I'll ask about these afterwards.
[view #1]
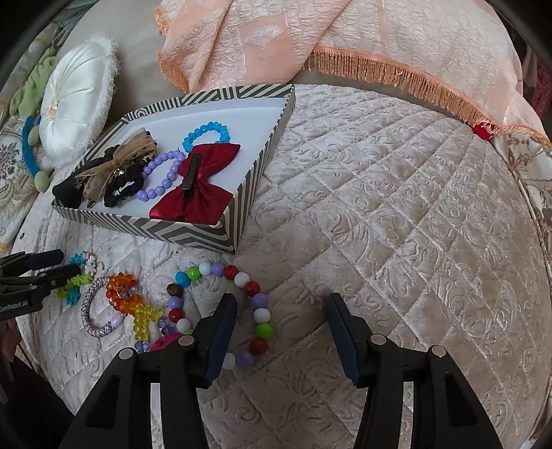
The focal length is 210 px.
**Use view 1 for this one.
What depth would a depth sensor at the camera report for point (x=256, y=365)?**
10.6 cm.

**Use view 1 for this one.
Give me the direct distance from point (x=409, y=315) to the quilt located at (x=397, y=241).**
5.4 cm.

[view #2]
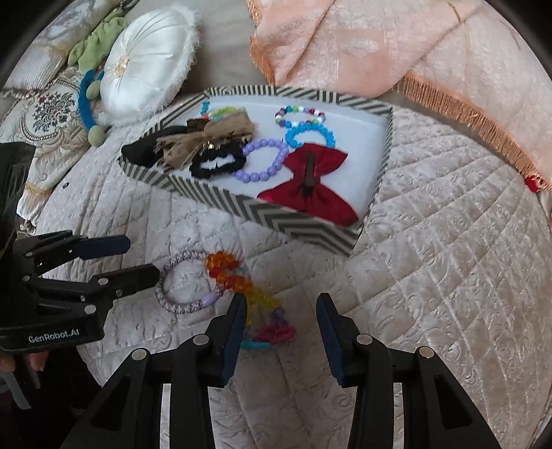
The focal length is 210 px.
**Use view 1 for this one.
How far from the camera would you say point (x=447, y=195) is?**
15.5 cm.

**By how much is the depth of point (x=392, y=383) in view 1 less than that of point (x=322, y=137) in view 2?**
18.4 cm.

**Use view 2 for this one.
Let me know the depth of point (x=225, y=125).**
22.0 cm.

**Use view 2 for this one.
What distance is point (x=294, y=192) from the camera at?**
17.2 cm.

